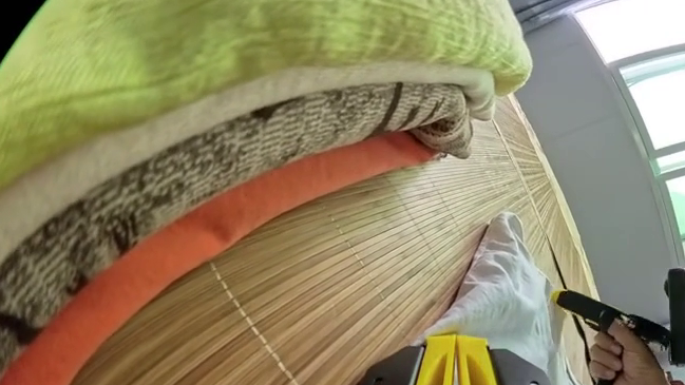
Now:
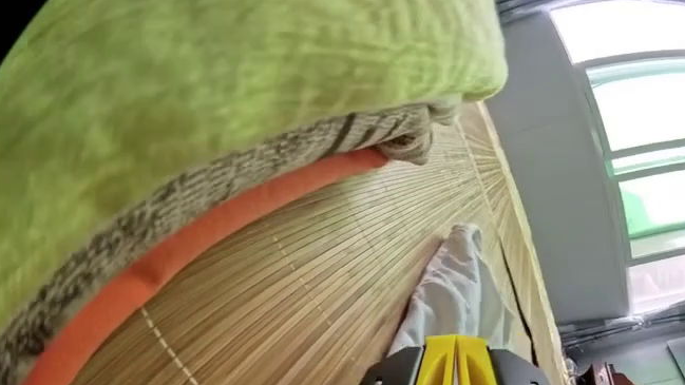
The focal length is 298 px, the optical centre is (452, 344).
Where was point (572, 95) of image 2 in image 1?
[608, 96]
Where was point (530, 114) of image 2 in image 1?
[569, 119]
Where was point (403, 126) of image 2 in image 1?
[443, 108]
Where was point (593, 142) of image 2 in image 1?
[635, 142]
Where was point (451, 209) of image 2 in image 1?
[497, 206]
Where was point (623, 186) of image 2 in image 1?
[670, 185]
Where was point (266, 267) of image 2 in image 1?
[324, 241]
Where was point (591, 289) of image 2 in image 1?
[646, 292]
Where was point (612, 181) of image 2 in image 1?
[659, 181]
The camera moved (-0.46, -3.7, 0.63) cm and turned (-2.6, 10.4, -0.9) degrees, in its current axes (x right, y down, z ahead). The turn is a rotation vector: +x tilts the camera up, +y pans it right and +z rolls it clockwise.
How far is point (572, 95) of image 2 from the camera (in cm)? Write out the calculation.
Match in image 1: (608, 96)
Lens distortion: too large to triangulate
Estimated depth ~ 225.7 cm
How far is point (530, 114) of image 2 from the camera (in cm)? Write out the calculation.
Match in image 1: (569, 119)
Lens distortion: too large to triangulate
Estimated depth ~ 249.0 cm
